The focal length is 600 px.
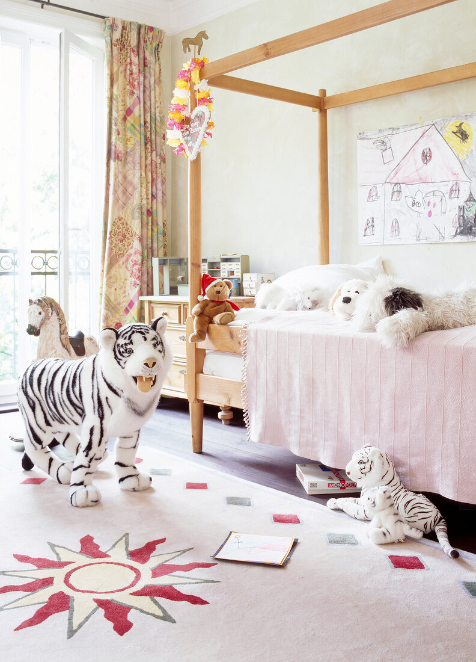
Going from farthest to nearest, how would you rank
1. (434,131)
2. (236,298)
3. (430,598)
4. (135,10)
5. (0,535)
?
(135,10) → (236,298) → (434,131) → (0,535) → (430,598)

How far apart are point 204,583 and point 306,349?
3.12 ft

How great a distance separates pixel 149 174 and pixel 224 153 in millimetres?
565

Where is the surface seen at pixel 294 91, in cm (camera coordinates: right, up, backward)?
(32, 135, -338)

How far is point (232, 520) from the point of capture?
2.02 metres

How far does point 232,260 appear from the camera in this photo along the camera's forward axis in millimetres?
3873

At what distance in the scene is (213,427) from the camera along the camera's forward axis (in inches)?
132

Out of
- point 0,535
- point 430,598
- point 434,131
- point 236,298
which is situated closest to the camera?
point 430,598

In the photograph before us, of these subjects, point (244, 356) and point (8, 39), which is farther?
point (8, 39)

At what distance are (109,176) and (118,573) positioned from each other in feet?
10.3

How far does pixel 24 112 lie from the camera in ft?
13.2

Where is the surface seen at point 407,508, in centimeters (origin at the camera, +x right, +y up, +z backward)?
(54, -56, -189)

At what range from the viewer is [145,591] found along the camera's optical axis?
5.10 feet

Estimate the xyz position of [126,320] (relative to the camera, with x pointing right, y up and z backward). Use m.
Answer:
(-0.79, 0.07, -4.25)

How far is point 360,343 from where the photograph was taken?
6.75ft

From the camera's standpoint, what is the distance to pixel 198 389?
9.25ft

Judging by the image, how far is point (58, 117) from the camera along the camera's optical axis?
416 centimetres

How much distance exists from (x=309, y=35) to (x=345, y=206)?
1.41 metres

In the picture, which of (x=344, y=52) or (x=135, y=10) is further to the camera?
(x=135, y=10)

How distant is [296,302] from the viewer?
9.87 ft

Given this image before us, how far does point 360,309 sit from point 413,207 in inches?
49.6

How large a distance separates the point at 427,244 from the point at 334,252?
2.03 ft

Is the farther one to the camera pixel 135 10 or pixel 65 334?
pixel 135 10
